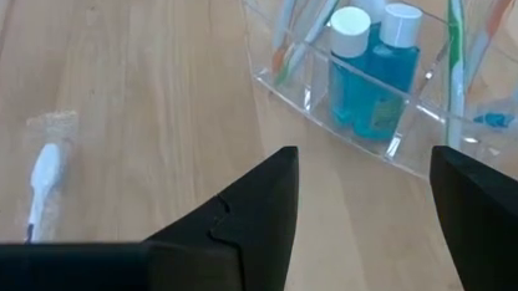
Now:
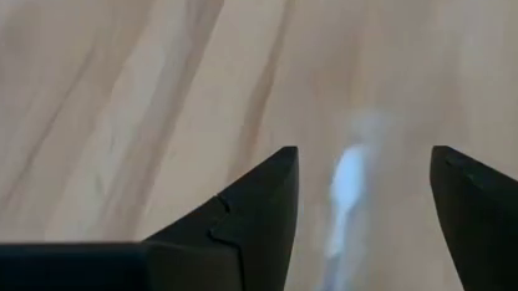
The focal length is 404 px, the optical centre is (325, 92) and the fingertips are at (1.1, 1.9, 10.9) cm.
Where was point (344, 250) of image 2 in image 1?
[39, 219]
